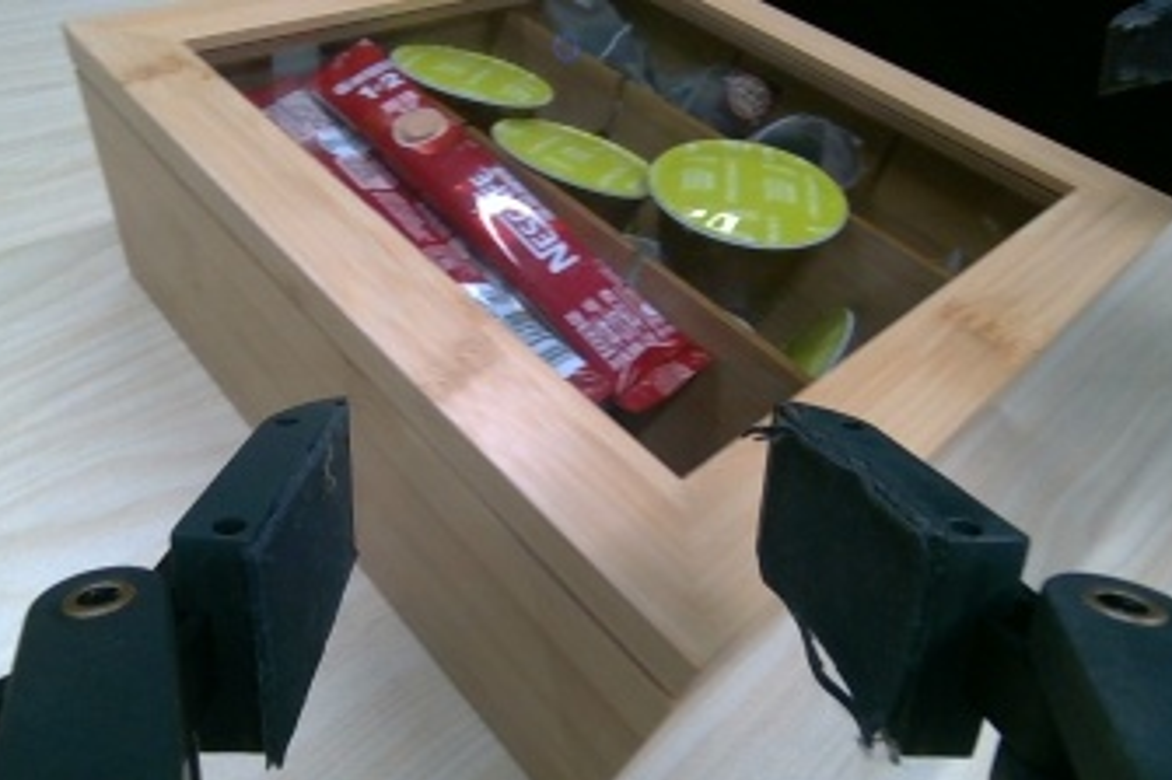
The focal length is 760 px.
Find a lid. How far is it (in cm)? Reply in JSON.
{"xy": [750, 197], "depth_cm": 20.1}
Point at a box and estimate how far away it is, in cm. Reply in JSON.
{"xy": [554, 515], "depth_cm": 12.0}
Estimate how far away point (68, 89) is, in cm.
34.6
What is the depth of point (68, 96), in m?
0.342
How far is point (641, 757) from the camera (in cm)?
18.2
